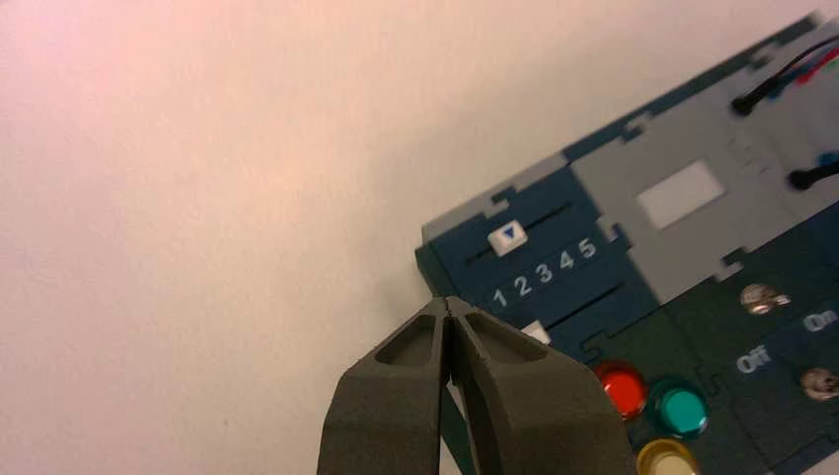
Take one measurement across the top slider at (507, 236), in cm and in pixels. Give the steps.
Actual span ≈ 2.0 cm
Edge pixels: (492, 246), (523, 228)
Span in pixels = √((523 - 492)² + (246 - 228)²) = 36 px
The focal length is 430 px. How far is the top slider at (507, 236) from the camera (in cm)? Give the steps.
Distance = focal length · actual span / span in pixels = 430 · 2.0 / 36 = 23.9 cm
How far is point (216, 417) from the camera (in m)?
0.319
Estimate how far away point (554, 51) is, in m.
0.373
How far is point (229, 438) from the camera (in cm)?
31.6
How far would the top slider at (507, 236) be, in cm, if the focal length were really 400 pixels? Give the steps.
Distance = focal length · actual span / span in pixels = 400 · 2.0 / 36 = 22.2 cm
